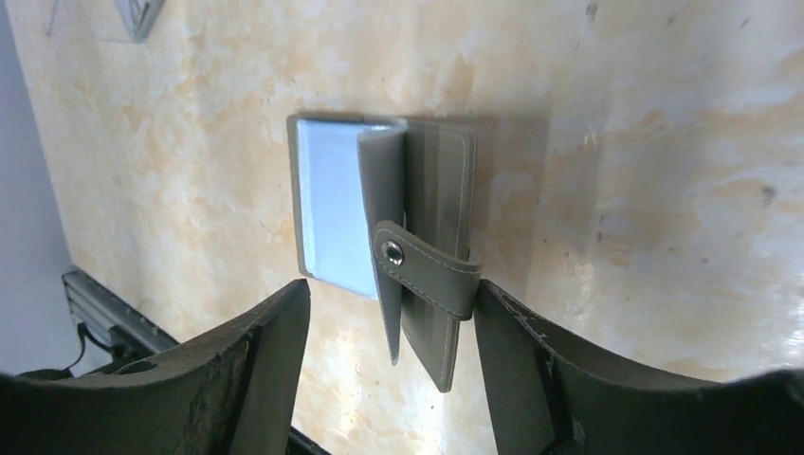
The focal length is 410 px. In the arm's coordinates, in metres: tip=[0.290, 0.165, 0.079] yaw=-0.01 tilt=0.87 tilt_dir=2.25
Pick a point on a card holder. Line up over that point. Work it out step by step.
Card holder: at (380, 168)
Spot straight below the gripper: (471, 248)
Error right in the image: about -0.018 m
Error up in the image: about 0.040 m
Image right, in the arm's axes = (cos(yaw), sin(yaw)) = (cos(-0.01), sin(-0.01)) = (1.000, -0.010)
Image up, in the arm's axes = (-sin(yaw), cos(yaw)) = (0.010, 1.000)
Move = error right * image right + error up * image up = -0.018 * (1.000, -0.010) + 0.040 * (0.010, 1.000) = (-0.018, 0.040) m
New position = tip + move = (0.290, 0.165) + (-0.018, 0.040) = (0.272, 0.205) m
Distance to move = sqrt((-0.018)^2 + 0.040^2) = 0.044 m
Lined up before the move (within 0.02 m)? 0.044 >= 0.02, so no
